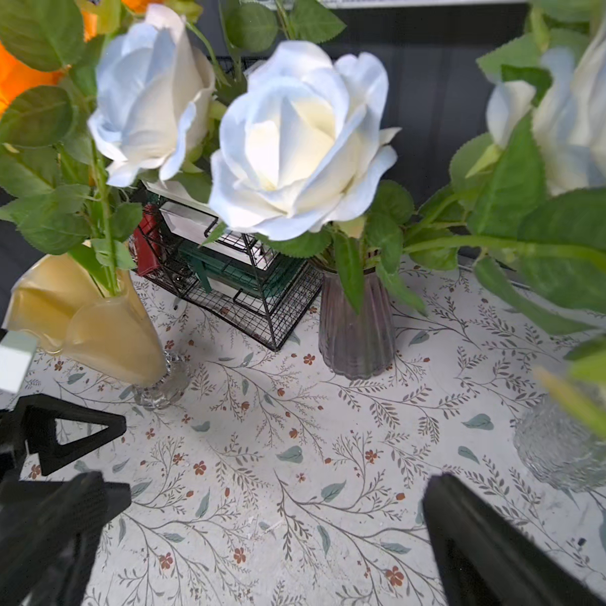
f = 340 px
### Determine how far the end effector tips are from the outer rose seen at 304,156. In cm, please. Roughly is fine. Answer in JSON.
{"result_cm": 12}

